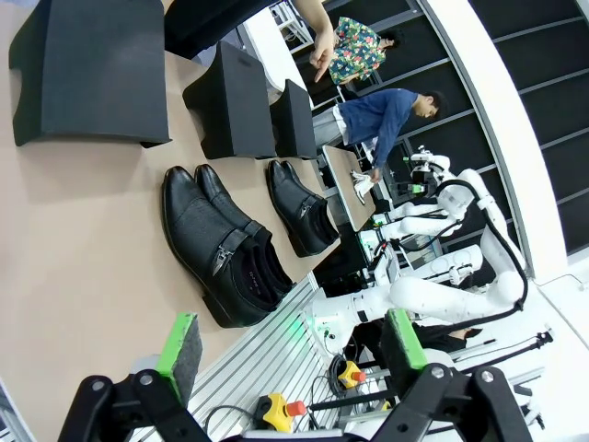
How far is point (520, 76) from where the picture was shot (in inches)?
139.38

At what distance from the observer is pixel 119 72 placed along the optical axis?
0.36m

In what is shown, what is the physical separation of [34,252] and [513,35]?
17.488ft

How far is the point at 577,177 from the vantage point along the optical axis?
352.9cm

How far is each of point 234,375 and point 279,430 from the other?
165mm

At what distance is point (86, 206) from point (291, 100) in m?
0.75

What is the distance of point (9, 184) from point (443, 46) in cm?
518.0

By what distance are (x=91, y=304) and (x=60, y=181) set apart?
0.15m

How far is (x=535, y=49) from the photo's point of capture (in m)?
3.34

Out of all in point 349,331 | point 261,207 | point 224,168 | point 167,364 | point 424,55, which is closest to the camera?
point 167,364

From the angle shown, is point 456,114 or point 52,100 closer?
point 52,100

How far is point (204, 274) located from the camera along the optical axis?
0.46 meters

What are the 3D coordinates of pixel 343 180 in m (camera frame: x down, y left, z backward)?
(-0.320, -0.343, -2.280)

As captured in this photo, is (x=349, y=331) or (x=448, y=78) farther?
(x=448, y=78)

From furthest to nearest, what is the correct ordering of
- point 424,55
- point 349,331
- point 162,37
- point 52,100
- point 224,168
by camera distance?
point 424,55 > point 349,331 > point 224,168 > point 162,37 > point 52,100

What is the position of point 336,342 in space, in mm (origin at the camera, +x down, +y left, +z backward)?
(404, -147, -1112)

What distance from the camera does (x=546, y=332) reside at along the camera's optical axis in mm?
591

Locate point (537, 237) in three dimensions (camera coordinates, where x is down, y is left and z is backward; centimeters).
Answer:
(15.6, -349.1, -391.1)

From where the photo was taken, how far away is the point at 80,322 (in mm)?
299

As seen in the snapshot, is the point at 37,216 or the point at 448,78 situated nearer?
the point at 37,216

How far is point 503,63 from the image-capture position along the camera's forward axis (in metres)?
3.58

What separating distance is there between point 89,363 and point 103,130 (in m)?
0.27

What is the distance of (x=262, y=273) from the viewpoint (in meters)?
0.51
